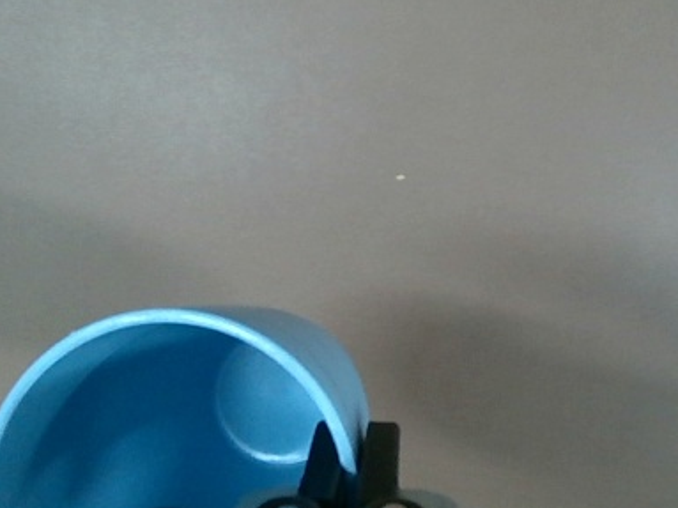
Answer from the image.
Range to the point at [195, 301]?
approx. 37.3 cm
Point to the cup.
[165, 445]
